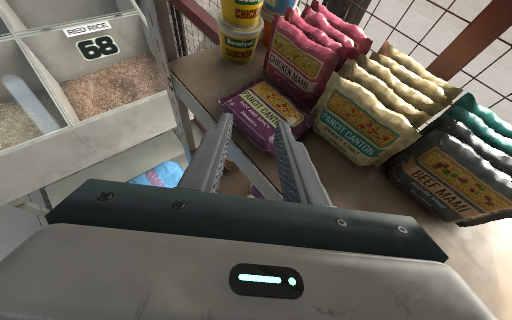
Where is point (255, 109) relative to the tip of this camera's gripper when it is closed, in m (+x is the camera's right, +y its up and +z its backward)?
(0.001, 0.047, -0.113)

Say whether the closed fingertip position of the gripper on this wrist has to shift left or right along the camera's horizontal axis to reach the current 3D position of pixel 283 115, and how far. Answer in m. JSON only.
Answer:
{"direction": "right", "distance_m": 0.044}

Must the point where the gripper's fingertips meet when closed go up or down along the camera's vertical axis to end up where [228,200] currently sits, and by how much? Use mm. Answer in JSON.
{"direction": "down", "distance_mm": 46}

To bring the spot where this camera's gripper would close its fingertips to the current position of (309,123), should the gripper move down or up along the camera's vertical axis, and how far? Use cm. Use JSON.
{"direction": "up", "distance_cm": 2.8}

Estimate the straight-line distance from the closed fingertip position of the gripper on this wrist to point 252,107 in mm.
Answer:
124

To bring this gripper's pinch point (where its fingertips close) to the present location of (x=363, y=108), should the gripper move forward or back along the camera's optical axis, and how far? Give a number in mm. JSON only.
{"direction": "forward", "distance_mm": 59}

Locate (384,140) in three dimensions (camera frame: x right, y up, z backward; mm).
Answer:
(165, 25, -267)

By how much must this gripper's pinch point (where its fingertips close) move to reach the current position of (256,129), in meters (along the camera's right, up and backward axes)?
(0.003, 0.013, -0.094)

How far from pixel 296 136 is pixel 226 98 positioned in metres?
0.130

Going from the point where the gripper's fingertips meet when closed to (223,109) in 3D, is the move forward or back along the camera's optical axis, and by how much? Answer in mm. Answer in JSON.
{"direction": "forward", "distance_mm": 120}

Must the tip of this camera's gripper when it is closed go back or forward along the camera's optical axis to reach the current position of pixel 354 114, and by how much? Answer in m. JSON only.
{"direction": "forward", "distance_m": 0.071}

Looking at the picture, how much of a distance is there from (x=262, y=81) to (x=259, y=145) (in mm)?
135

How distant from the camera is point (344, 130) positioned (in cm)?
30.2

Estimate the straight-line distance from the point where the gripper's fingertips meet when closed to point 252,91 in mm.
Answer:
152

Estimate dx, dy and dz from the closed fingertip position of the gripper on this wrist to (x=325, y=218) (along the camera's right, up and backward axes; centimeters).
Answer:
(2.8, -5.3, 12.9)

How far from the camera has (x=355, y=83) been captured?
27.0cm

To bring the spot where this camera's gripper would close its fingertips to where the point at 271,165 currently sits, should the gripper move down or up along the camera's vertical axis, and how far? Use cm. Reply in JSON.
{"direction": "down", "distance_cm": 3.9}

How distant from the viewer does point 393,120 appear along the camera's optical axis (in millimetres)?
251

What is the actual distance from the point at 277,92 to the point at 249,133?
96mm

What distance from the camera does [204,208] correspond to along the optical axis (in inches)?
2.82
